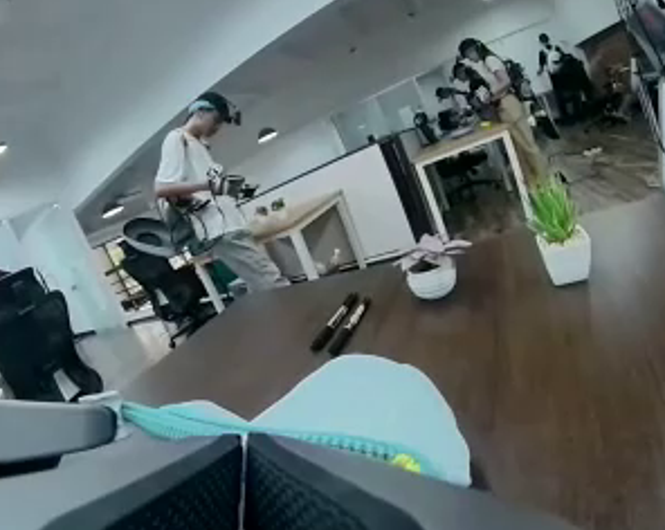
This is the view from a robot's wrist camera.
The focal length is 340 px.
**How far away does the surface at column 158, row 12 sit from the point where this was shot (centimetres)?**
Somewhere near 260.5 cm.

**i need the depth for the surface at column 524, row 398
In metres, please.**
Somewhere near 0.247 m.

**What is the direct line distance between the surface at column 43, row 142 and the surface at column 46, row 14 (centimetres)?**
The distance is about 247.1 cm.

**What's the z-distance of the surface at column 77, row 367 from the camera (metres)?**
The camera is 1.382 m from the surface at column 77, row 367.

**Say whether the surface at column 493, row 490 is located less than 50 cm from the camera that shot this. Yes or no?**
yes

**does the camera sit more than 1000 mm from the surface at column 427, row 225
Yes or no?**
yes

